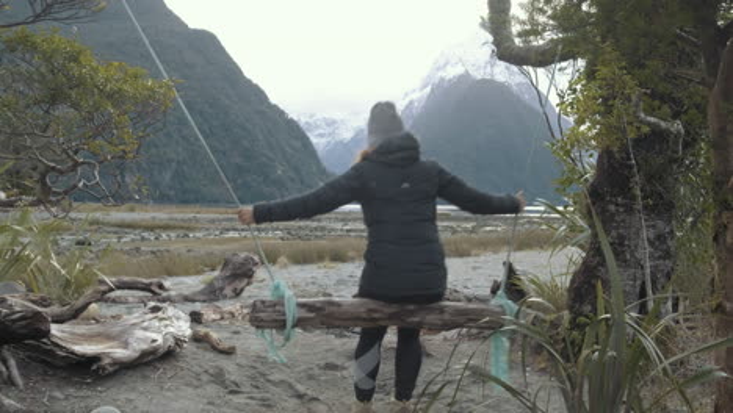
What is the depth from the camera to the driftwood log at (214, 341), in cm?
544.9
